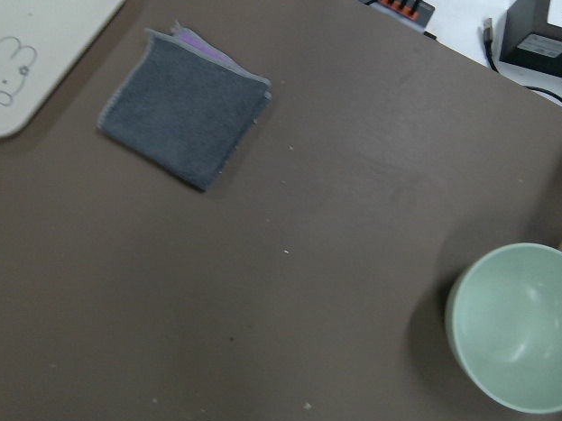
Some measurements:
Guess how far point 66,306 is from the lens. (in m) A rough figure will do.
0.37 metres.
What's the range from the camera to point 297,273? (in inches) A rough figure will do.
15 inches.
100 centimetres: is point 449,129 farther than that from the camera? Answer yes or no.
No.
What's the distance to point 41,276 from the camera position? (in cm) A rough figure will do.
38 centimetres.
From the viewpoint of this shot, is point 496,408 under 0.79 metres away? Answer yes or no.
Yes.
